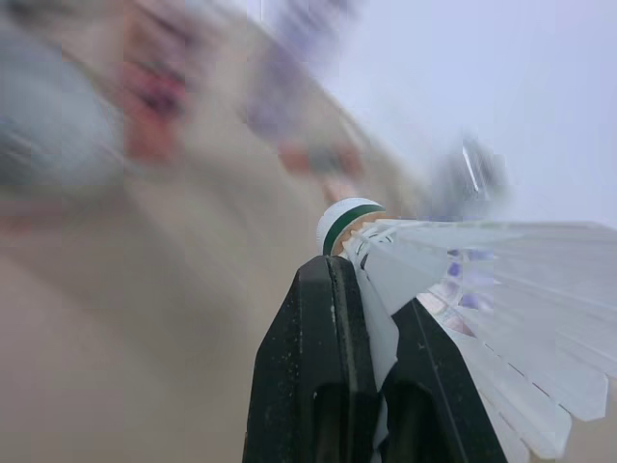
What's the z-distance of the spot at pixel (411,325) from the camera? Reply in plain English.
Roughly 66 millimetres from the viewpoint.

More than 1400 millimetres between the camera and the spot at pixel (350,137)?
no

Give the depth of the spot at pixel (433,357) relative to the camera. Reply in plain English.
62 millimetres from the camera.

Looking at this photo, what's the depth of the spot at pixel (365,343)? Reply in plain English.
That's 64 millimetres.

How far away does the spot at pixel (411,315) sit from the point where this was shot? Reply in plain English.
The camera is 67 millimetres from the spot at pixel (411,315).

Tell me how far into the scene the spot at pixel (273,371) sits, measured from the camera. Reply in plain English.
Around 61 millimetres.

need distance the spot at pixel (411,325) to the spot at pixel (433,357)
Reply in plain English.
I'd say 6 millimetres.

